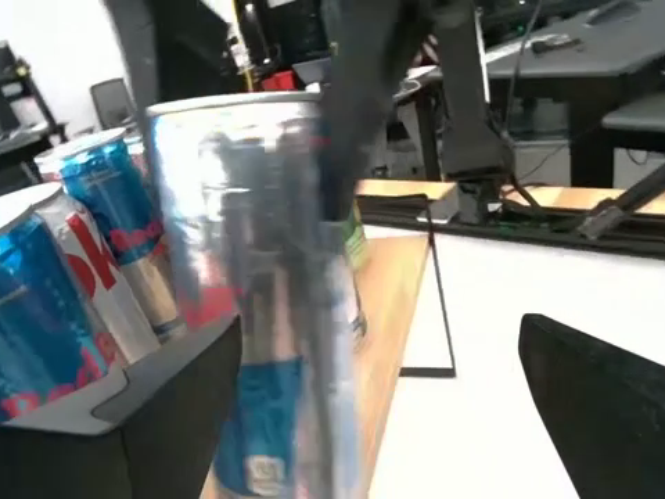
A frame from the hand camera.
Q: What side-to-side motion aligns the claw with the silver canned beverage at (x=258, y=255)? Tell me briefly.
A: Should be 0.031 m to the left.
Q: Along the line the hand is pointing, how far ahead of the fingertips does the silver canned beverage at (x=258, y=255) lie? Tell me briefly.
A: About 0.015 m along the axis.
